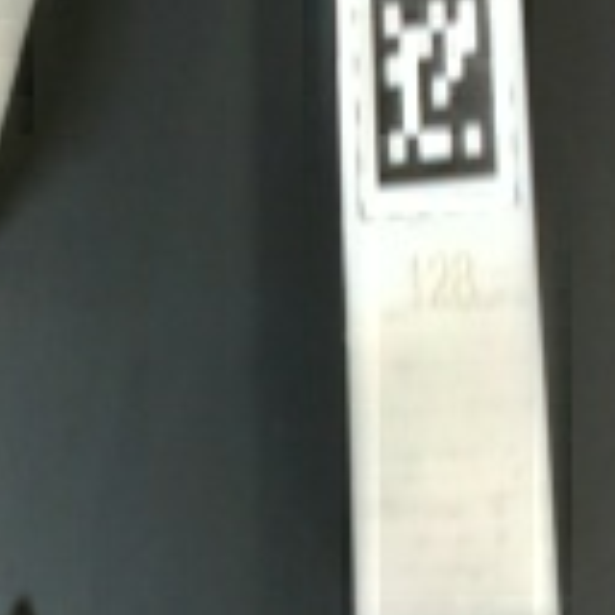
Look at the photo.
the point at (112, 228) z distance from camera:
0.155 m.
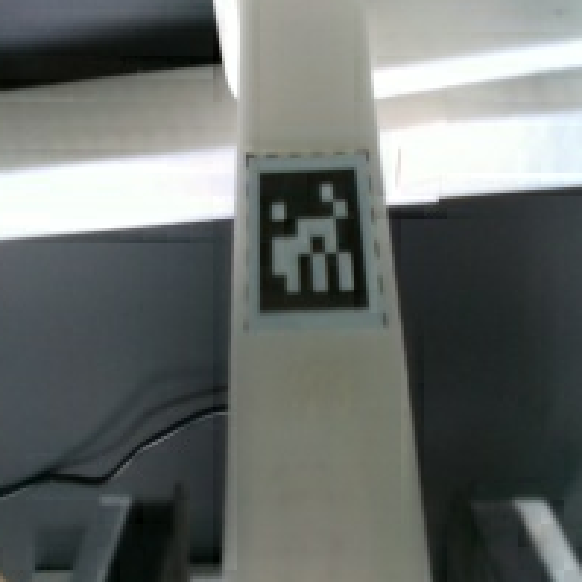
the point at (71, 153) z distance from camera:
0.177 m.
